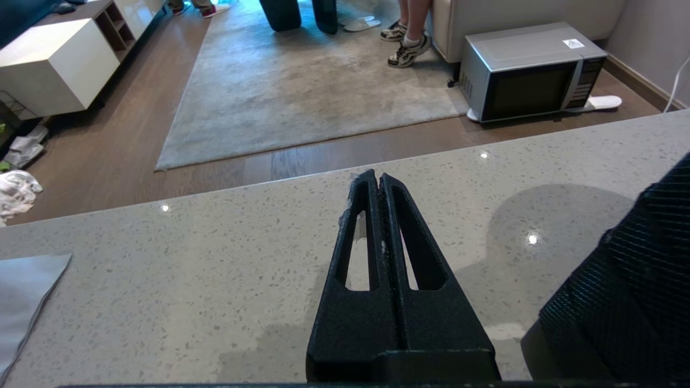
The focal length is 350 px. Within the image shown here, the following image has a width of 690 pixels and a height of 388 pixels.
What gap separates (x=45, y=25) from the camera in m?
2.254

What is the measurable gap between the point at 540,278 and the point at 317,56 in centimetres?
238.7

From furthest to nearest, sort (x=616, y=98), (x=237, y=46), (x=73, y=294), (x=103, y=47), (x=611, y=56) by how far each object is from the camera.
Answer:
1. (x=237, y=46)
2. (x=103, y=47)
3. (x=611, y=56)
4. (x=616, y=98)
5. (x=73, y=294)

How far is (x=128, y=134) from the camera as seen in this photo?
6.560 ft

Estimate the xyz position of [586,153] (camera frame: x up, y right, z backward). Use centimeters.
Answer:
(3.6, 20.4, -28.7)

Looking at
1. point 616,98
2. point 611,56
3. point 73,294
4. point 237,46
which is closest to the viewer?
point 73,294

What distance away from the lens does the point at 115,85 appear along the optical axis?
2.455 m

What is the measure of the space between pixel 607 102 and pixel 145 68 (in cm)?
296.0

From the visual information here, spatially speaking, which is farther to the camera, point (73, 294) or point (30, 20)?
point (30, 20)

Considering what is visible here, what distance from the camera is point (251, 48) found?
259.7 cm

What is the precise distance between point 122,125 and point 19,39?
0.816m

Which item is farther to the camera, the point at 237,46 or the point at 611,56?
the point at 237,46

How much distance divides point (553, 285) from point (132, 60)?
10.916ft

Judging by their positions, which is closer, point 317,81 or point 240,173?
point 240,173

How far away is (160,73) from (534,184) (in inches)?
111.57

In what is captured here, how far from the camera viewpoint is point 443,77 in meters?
1.965

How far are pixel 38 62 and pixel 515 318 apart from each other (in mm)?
2496

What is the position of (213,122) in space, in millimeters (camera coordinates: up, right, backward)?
(427, -752, -1971)

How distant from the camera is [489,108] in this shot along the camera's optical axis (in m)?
1.556

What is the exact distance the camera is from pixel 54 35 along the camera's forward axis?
208.7 centimetres

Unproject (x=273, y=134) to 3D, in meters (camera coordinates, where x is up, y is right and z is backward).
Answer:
(0.328, -0.374, -1.819)

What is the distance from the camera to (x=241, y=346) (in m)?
0.211

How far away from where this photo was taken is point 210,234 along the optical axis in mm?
275
